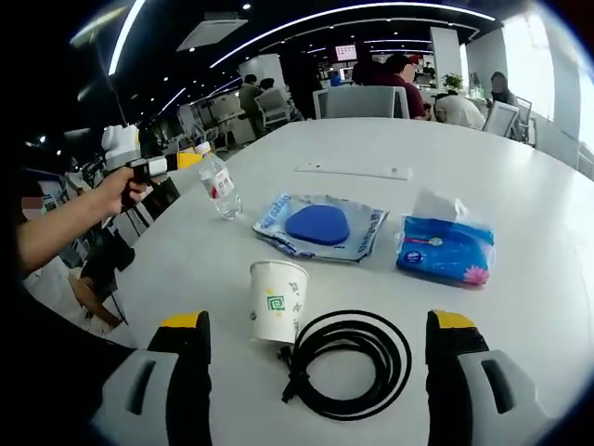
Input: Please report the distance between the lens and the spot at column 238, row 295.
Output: Roughly 26.7 cm
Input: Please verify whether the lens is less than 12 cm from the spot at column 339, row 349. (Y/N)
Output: N
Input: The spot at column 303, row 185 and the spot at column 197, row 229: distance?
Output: Roughly 28.8 cm
